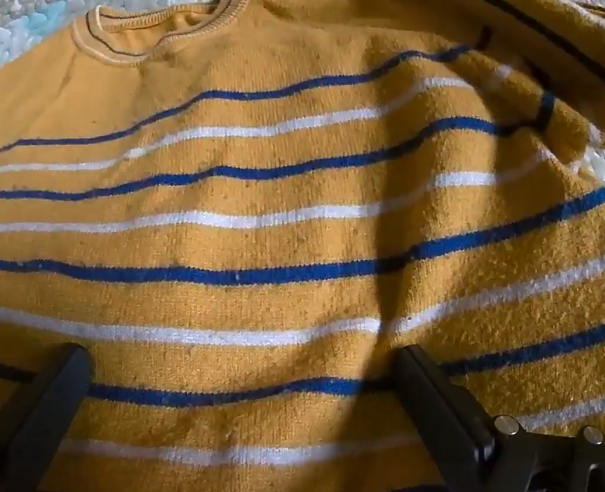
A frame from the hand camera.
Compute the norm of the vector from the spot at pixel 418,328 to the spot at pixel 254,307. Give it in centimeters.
4.8 centimeters
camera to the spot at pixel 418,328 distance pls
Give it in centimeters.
9.9 centimeters
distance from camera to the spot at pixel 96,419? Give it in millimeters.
81 millimeters
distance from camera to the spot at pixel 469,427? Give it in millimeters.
68 millimeters
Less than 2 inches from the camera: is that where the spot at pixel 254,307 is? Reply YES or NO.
NO
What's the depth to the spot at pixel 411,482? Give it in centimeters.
7.7 centimeters
